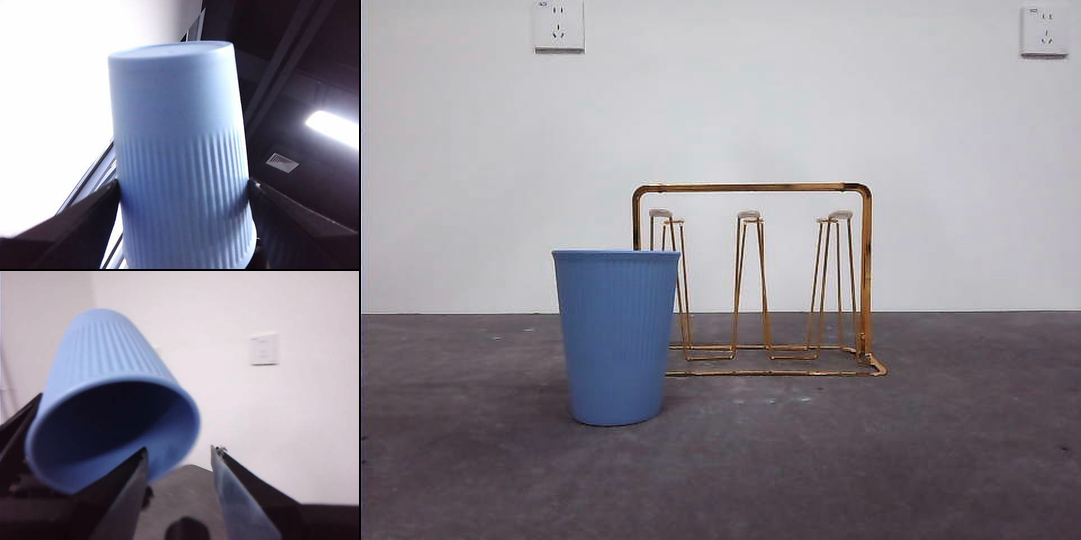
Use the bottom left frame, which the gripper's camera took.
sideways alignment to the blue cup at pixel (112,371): Left 1.2 inches
